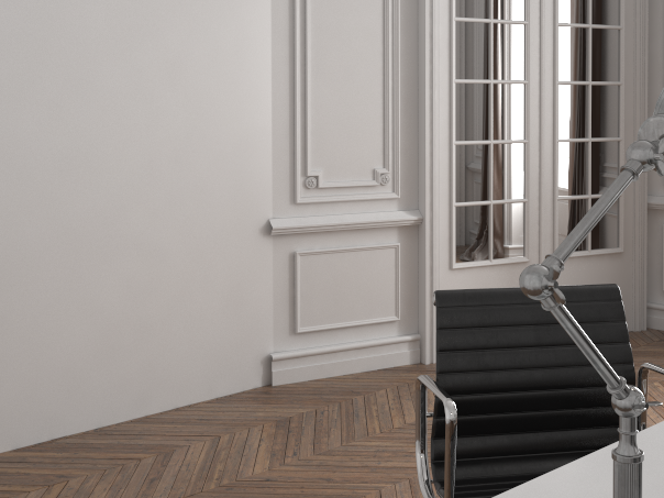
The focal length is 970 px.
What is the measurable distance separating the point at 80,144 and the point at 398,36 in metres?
1.75

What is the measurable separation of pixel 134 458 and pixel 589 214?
10.8 feet

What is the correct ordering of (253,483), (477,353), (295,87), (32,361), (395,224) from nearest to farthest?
(477,353), (253,483), (32,361), (295,87), (395,224)

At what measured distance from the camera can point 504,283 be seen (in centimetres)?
542

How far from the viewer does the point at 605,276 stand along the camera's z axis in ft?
18.8

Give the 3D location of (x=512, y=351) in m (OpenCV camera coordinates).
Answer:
(0.43, 0.24, 2.34)

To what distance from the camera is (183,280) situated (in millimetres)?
4551

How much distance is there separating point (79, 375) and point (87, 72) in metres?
1.27

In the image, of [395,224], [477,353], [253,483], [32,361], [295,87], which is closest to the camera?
[477,353]

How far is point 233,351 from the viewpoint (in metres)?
4.78

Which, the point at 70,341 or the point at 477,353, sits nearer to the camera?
the point at 477,353

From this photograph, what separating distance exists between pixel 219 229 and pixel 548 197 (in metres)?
1.95

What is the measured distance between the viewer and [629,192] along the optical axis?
226 inches

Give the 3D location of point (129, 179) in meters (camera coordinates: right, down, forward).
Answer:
(-0.88, -0.31, 4.32)

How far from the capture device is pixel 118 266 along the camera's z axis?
14.2ft

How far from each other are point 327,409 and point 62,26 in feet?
6.64

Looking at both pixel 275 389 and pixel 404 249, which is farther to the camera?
pixel 404 249

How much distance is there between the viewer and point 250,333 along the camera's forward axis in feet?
15.8

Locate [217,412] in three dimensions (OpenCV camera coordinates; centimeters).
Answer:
(-51, 72, 453)

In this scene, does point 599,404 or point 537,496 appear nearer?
point 537,496

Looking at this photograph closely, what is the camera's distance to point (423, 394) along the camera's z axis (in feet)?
7.67

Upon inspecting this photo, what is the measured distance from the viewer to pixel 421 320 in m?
5.24

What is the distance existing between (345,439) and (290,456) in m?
0.28
